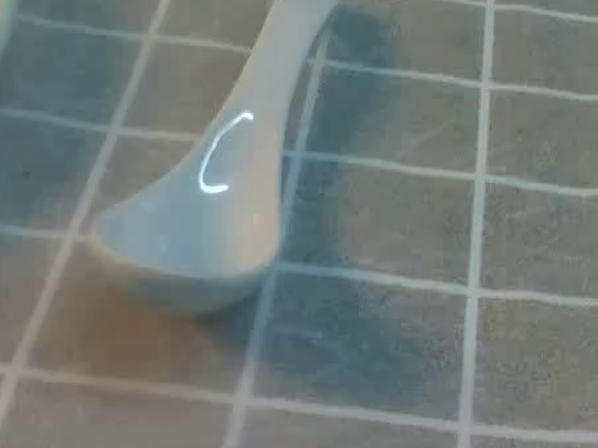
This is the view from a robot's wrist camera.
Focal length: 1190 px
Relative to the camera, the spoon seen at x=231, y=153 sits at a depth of 0.294 metres.
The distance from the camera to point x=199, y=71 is 0.330 metres.
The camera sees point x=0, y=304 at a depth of 0.274 metres.
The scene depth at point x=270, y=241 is 0.264 metres.
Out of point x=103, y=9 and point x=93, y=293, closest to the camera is point x=93, y=293.
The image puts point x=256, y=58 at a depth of 0.312 metres.
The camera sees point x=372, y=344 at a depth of 0.268 metres.
